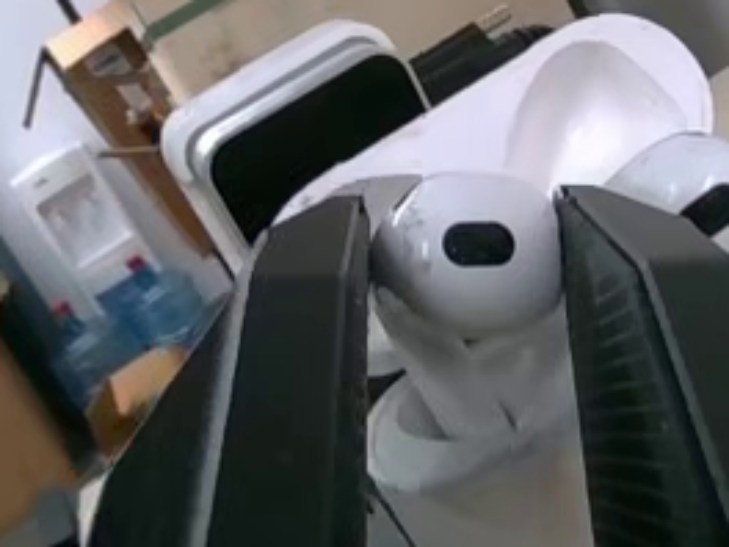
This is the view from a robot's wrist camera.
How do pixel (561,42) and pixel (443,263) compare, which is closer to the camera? pixel (443,263)
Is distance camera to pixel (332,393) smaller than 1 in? nope
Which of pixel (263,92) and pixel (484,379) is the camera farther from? pixel (263,92)
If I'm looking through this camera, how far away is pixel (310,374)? 2.7 in
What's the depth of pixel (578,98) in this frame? 5.5 in
